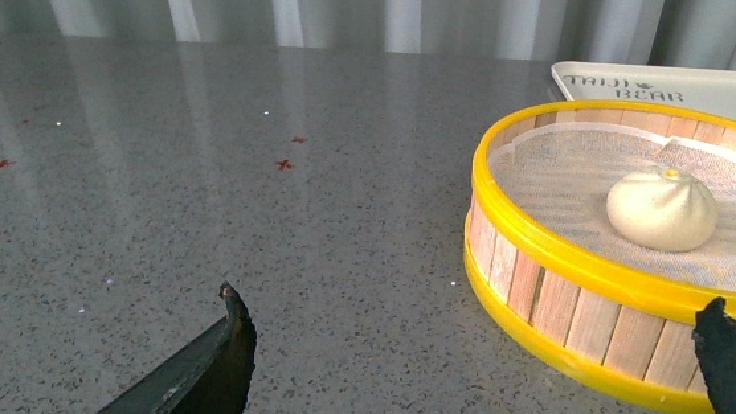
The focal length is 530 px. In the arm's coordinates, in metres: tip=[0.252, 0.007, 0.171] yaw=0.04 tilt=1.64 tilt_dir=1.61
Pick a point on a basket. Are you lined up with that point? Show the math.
Basket: at (583, 302)
Spot straight below the gripper: below the image
Gap right in the image ≈ 0.063 m
Gap up in the image ≈ 0.107 m
Image right, in the arm's axes = (cos(yaw), sin(yaw)) = (cos(0.04), sin(0.04)) = (0.999, 0.040)
Image up, in the arm's axes = (-sin(yaw), cos(yaw)) = (-0.040, 0.999)
Move = gap right × image right + gap up × image up = 0.063 × (0.999, 0.040) + 0.107 × (-0.040, 0.999) = (0.059, 0.109) m
New position = tip + move = (0.252, 0.007) + (0.059, 0.109) = (0.311, 0.116) m
Length of the move = √(0.059² + 0.109²) = 0.124 m
Lined up (within 0.02 m)? 0.124 ≥ 0.02, so no
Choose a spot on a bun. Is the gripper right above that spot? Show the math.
Bun: at (662, 208)
Spot straight below the gripper: below the image
Gap right in the image ≈ 0.122 m
Gap up in the image ≈ 0.173 m
Image right, in the arm's axes = (cos(yaw), sin(yaw)) = (cos(0.04), sin(0.04)) = (0.999, 0.040)
Image up, in the arm's axes = (-sin(yaw), cos(yaw)) = (-0.040, 0.999)
Move = gap right × image right + gap up × image up = 0.122 × (0.999, 0.040) + 0.173 × (-0.040, 0.999) = (0.115, 0.178) m
New position = tip + move = (0.252, 0.007) + (0.115, 0.178) = (0.367, 0.185) m
Length of the move = √(0.115² + 0.178²) = 0.212 m
Lined up (within 0.02 m)? 0.212 ≥ 0.02, so no
